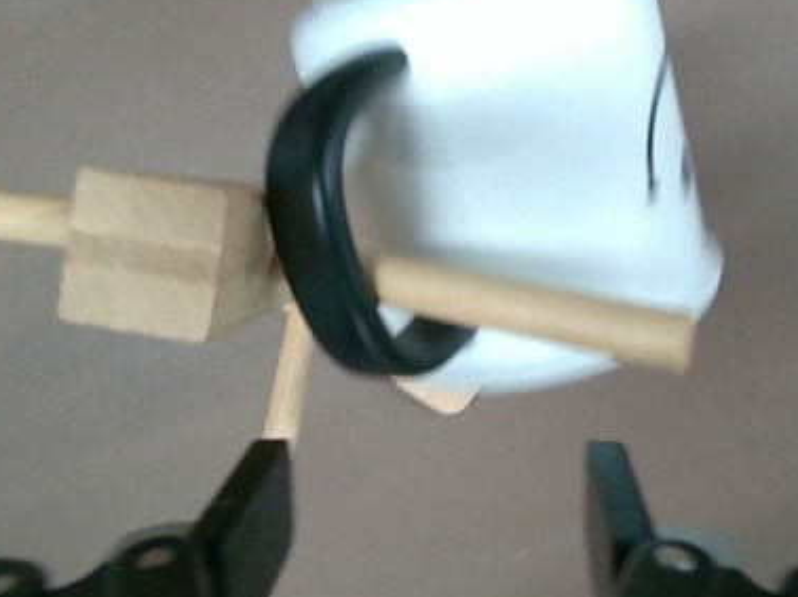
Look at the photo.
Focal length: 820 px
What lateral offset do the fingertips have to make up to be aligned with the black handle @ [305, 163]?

Left 2.2 cm.

